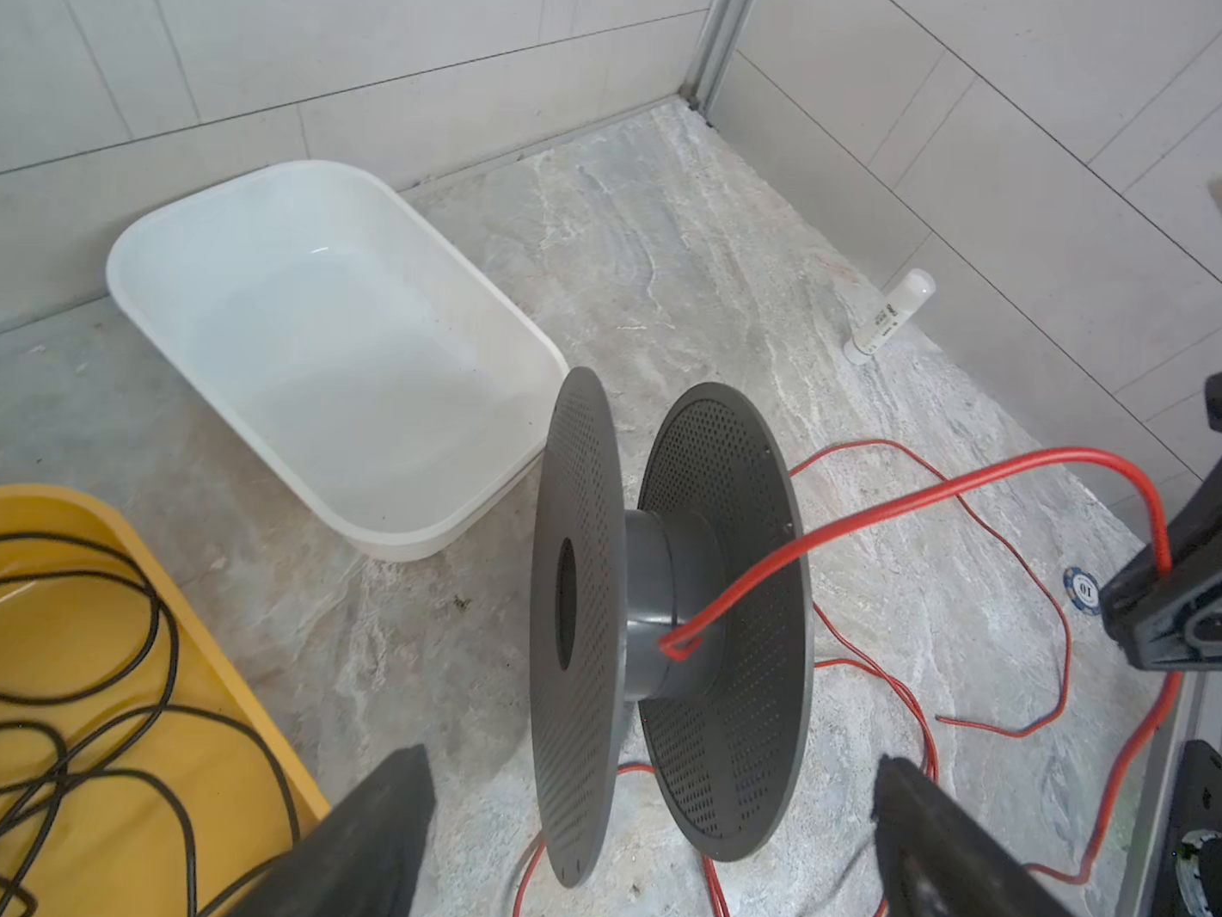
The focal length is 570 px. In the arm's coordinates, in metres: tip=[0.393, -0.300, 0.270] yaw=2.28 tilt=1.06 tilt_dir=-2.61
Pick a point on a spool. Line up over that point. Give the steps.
Spool: pixel (715, 765)
Spot straight below the gripper: (500, 824)
Error right in the image ≈ 0.073 m
Error up in the image ≈ 0.016 m
Image right, in the arm's axes = (cos(yaw), sin(yaw)) = (cos(2.28), sin(2.28)) = (-0.651, 0.759)
Image up, in the arm's axes = (-sin(yaw), cos(yaw)) = (-0.759, -0.651)
Move = error right × image right + error up × image up = 0.073 × (-0.651, 0.759) + 0.016 × (-0.759, -0.651) = (-0.060, 0.045) m
Goal = tip + move = (0.393, -0.300) + (-0.060, 0.045) = (0.333, -0.255) m
Length of the move = √((-0.060)² + 0.045²) = 0.075 m
Already lined up (within 0.02 m)? 0.075 ≥ 0.02, so no
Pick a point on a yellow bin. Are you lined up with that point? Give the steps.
Yellow bin: pixel (51, 632)
Spot straight below the gripper: (500, 824)
Error right in the image ≈ -0.223 m
Error up in the image ≈ 0.074 m
Image right, in the arm's axes = (cos(yaw), sin(yaw)) = (cos(2.28), sin(2.28)) = (-0.651, 0.759)
Image up, in the arm's axes = (-sin(yaw), cos(yaw)) = (-0.759, -0.651)
Move = error right × image right + error up × image up = -0.223 × (-0.651, 0.759) + 0.074 × (-0.759, -0.651) = (0.089, -0.217) m
Goal = tip + move = (0.393, -0.300) + (0.089, -0.217) = (0.482, -0.517) m
Length of the move = √(0.089² + (-0.217)²) = 0.235 m
Lined up (within 0.02 m)? 0.235 ≥ 0.02, so no
